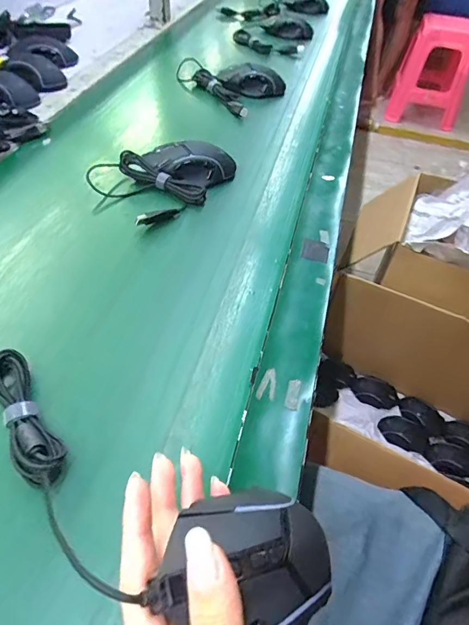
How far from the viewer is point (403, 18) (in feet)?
6.875

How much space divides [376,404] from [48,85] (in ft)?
3.207

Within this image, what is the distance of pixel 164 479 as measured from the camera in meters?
0.232

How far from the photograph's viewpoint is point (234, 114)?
682mm

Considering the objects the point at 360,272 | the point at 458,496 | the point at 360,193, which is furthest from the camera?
the point at 360,193

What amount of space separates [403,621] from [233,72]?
0.782 m

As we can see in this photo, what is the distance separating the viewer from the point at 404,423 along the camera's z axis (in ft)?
3.410

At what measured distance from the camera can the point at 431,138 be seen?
2.288 meters

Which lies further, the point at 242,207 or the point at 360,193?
the point at 360,193

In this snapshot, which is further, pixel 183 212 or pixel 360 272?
pixel 360 272

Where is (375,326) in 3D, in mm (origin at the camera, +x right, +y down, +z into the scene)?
(337, 34, 1016)

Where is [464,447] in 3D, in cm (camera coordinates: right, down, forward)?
(54.4, 32.0, 100.8)

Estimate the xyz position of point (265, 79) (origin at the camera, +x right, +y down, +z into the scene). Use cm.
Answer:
(5.2, -39.5, 72.1)

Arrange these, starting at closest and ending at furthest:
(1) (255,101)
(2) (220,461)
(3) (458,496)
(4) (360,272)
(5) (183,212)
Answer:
(2) (220,461)
(5) (183,212)
(3) (458,496)
(1) (255,101)
(4) (360,272)

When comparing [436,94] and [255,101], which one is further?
[436,94]

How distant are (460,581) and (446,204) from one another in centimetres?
100.4

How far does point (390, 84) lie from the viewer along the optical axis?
7.439 ft

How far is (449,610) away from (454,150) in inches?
89.91

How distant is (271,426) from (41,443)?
0.165 meters

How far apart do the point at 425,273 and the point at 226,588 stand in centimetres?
96.8

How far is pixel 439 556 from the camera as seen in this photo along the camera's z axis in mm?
400

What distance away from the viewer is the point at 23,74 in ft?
2.156

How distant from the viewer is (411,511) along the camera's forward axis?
1.467 ft
